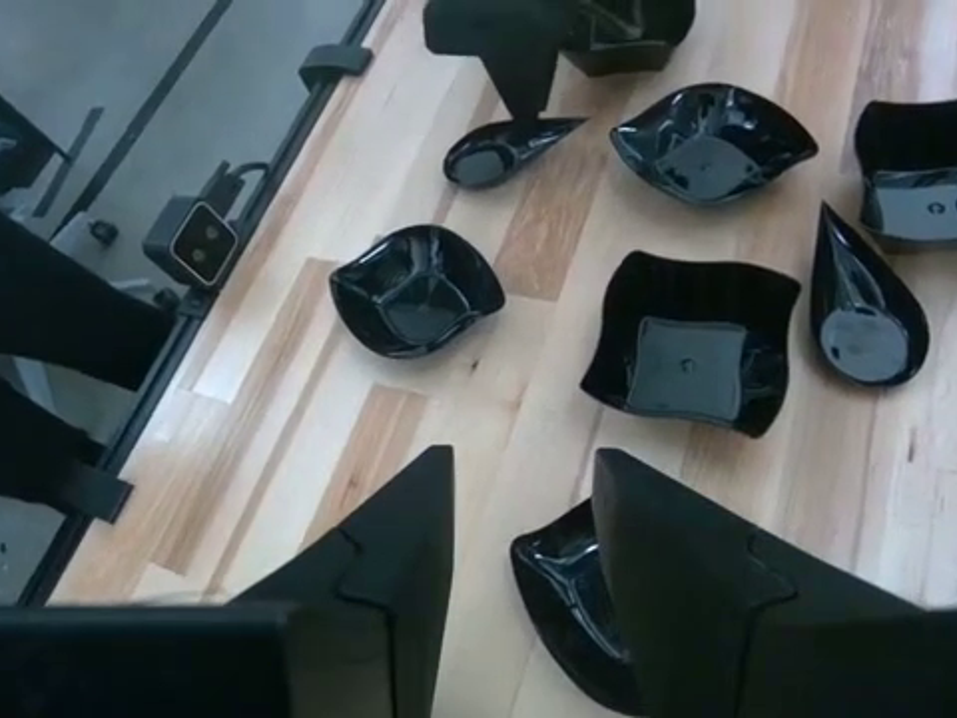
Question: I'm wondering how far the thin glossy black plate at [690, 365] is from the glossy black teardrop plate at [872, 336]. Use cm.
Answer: Roughly 8.6 cm.

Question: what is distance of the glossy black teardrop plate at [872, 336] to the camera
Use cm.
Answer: 31.1 cm or so.

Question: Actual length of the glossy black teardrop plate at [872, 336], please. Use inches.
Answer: 2.9 in or so.

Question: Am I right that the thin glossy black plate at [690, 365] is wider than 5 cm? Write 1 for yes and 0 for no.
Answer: 1

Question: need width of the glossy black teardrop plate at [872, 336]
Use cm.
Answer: 4.7 cm

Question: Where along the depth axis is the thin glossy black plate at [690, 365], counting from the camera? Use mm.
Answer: Depth: 329 mm.

